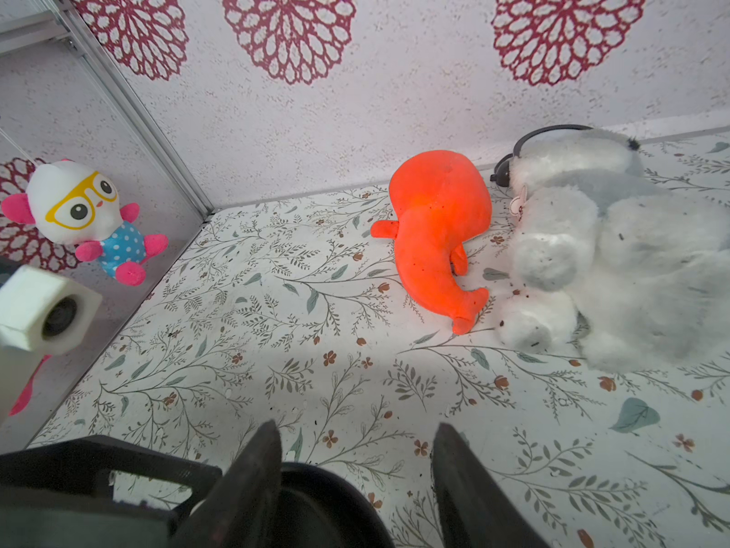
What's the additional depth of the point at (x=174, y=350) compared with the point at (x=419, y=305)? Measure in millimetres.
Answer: Approximately 91 mm.
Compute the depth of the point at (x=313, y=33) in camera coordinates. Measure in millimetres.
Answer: Approximately 458 mm.
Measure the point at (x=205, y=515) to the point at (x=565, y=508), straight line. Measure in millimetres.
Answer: Approximately 254 mm.
